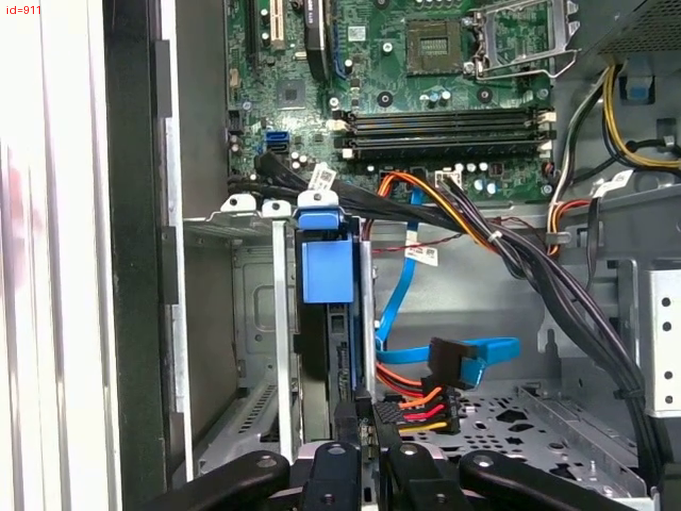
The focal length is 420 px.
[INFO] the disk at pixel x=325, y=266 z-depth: 0.180 metres
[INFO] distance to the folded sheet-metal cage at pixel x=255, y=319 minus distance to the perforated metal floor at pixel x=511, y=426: 0.066 metres
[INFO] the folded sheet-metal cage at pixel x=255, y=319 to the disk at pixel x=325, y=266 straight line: 0.171 metres
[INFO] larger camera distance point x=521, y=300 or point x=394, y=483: point x=521, y=300
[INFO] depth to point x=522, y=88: 0.317 metres
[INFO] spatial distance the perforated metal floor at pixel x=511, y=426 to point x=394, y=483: 0.197 metres
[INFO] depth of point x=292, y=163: 0.315 metres
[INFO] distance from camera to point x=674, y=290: 0.171 metres
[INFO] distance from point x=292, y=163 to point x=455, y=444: 0.219 metres
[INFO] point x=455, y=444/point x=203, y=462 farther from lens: point x=455, y=444
